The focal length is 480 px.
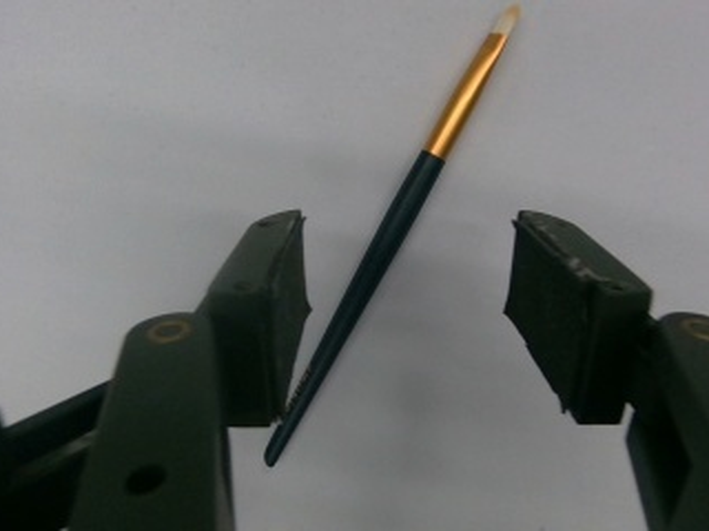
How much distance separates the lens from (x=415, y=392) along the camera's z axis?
0.148 meters

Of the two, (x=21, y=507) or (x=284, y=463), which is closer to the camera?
(x=21, y=507)

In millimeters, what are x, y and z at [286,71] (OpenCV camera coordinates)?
(-18, -52, 130)

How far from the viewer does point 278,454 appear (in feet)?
0.510

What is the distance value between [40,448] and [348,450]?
4.03 inches

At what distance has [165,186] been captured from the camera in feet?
0.458

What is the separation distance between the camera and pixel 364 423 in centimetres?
15.2

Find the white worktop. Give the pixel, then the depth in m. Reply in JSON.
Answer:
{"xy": [80, 133], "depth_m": 0.138}

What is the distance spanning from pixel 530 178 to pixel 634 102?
0.033 m

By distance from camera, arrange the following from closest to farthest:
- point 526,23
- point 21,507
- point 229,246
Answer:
point 21,507 < point 526,23 < point 229,246

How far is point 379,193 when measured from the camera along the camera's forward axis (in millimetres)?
135

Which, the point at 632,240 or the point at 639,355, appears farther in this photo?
the point at 632,240

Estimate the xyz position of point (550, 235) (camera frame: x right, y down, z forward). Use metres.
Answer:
(0.038, -0.006, 0.091)

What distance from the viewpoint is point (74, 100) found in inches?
5.36

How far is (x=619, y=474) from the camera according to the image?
0.151 metres

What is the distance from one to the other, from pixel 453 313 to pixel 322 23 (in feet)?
0.287

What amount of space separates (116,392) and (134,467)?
14 millimetres

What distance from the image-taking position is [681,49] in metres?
0.120
